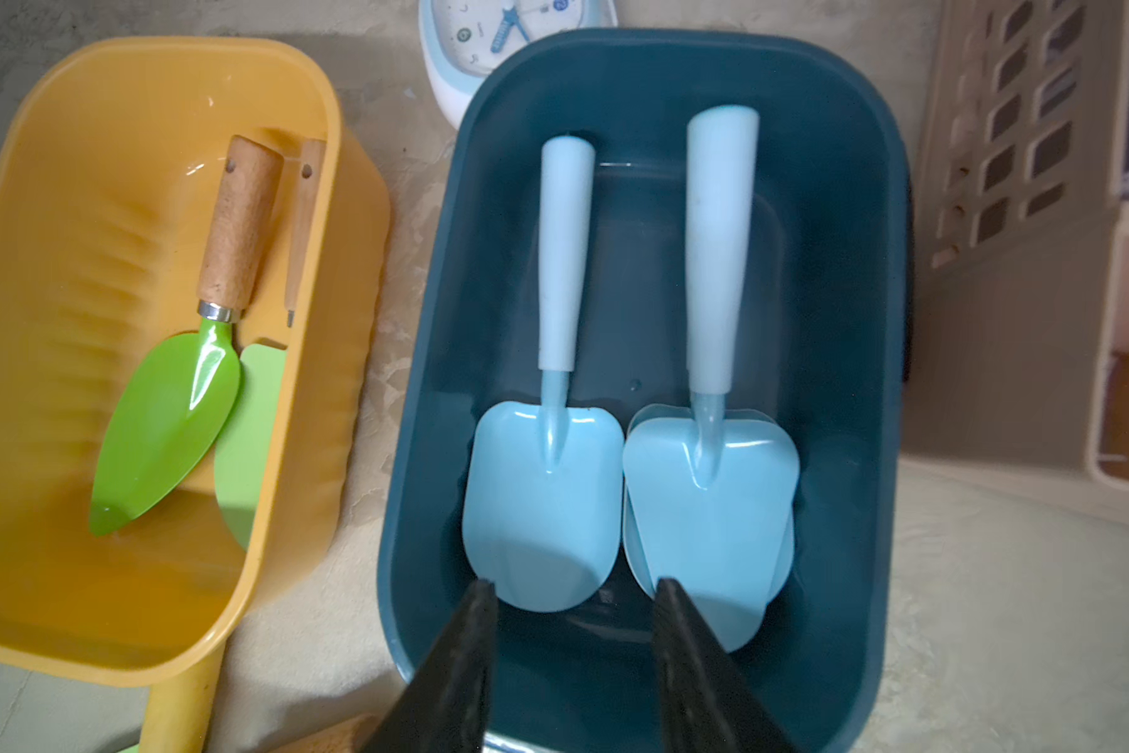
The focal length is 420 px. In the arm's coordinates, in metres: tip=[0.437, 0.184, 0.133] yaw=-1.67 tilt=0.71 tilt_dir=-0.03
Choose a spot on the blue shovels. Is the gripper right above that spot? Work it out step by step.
Blue shovels: pixel (544, 496)
Spot straight below the gripper: (588, 552)
Gap right in the picture ≈ -0.020 m
Gap up in the picture ≈ 0.021 m
Picture right, in the arm's axes = (cos(yaw), sin(yaw)) = (cos(-1.67), sin(-1.67)) = (-0.099, -0.995)
Picture up, in the arm's axes = (-sin(yaw), cos(yaw)) = (0.995, -0.099)
Move = gap right × picture right + gap up × picture up = -0.020 × (-0.099, -0.995) + 0.021 × (0.995, -0.099) = (0.023, 0.018) m
Goal = tip + move = (0.437, 0.184) + (0.023, 0.018) = (0.460, 0.202) m
Distance to move = √(0.023² + 0.018²) = 0.029 m
Lined up (within 0.02 m)? 0.029 ≥ 0.02, so no
